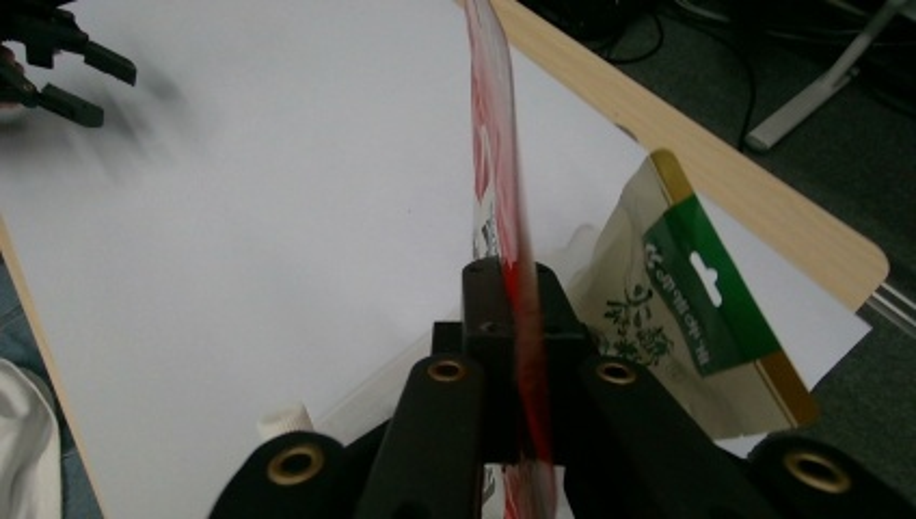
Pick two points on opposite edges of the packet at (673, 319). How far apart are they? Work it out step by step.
Real size ≈ 12.5 cm
Edge pixels: (613, 213), (738, 433)
Size in the image = √((738 - 613)² + (433 - 213)²) = 253 px
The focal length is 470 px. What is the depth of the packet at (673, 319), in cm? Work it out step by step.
Depth = focal length × real size / size in the image = 470 × 12.5 / 253 = 23.2 cm
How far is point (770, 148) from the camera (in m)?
1.322
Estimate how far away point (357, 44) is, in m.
0.520
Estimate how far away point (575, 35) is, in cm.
157.1
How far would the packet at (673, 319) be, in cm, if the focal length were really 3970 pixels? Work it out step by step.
Depth = focal length × real size / size in the image = 3970 × 12.5 / 253 = 196.1 cm
